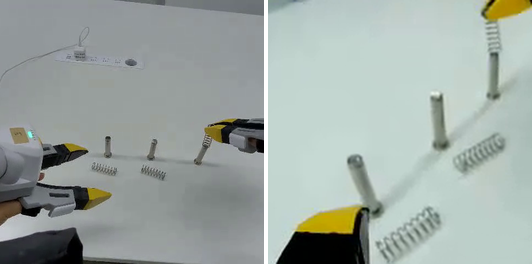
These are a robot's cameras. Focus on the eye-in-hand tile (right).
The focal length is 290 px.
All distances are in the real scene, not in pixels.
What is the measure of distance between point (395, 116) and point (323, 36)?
373 millimetres

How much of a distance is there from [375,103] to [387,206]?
0.530 ft

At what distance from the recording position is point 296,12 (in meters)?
0.877

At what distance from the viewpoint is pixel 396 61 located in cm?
45.5

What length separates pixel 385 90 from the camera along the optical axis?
1.254ft

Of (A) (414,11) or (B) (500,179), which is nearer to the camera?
(B) (500,179)

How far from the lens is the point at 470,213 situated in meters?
0.214

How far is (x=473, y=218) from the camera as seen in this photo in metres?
0.210

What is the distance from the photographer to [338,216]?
4.13 inches

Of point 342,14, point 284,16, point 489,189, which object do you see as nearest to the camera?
point 489,189

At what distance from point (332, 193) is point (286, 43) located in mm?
482

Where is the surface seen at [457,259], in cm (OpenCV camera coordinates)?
(3.5, 9.1, 18.6)

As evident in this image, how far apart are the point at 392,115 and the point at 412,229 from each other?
6.14 inches

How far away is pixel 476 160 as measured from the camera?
25.7cm

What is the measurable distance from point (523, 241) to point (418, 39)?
0.431 metres

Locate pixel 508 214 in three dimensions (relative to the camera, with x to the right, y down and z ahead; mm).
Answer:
(80, 68, 205)

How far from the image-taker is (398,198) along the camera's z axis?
238 millimetres

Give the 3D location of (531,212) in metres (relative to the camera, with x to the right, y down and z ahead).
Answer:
(0.098, 0.067, 0.202)

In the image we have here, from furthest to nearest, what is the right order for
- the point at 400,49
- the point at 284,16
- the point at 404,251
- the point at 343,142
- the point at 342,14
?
the point at 284,16, the point at 342,14, the point at 400,49, the point at 343,142, the point at 404,251

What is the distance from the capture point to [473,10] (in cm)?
66.4

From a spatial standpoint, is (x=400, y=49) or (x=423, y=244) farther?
(x=400, y=49)

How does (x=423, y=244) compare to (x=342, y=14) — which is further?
(x=342, y=14)

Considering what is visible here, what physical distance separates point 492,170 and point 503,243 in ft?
0.247
